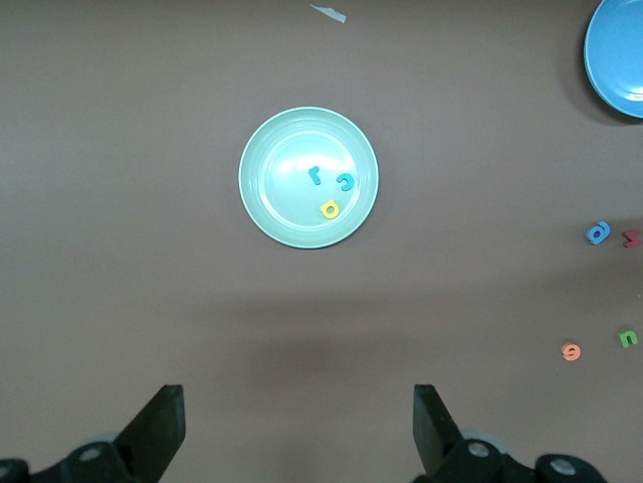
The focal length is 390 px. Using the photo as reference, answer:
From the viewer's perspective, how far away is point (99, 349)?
60.2cm

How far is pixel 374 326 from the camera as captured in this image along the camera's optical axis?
1.955 ft

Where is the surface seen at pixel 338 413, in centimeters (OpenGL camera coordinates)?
(2.1, -26.2, -61.0)

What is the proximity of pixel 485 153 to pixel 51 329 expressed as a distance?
2.340 feet

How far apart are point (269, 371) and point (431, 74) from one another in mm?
504

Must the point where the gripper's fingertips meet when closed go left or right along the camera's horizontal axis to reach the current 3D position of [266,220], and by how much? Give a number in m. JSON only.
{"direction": "left", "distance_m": 0.074}

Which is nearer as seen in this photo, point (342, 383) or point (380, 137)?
point (380, 137)

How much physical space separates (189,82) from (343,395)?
52.5cm

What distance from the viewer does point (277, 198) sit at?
1.867 feet

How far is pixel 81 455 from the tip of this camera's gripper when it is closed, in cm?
8.3

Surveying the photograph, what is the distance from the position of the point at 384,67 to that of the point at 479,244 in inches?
11.57

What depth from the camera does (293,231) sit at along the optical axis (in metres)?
0.571

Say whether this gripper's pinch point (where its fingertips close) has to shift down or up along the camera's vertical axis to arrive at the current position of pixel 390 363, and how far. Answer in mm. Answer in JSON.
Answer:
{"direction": "down", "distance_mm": 120}

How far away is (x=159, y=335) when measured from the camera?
60.0 cm

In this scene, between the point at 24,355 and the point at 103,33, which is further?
the point at 24,355

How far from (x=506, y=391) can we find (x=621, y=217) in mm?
315

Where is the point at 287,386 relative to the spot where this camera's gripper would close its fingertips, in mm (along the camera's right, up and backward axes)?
(-47, -157, -442)

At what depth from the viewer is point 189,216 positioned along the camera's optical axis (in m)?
0.581

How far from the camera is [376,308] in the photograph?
0.593m

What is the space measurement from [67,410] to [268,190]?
1.555ft

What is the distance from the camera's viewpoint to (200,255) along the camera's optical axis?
58.7 cm

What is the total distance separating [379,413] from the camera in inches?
23.98

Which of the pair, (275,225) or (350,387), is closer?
(275,225)

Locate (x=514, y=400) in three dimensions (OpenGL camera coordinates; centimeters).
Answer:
(29.9, -24.3, -60.6)

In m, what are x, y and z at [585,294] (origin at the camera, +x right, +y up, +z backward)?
(0.398, -0.074, -0.589)
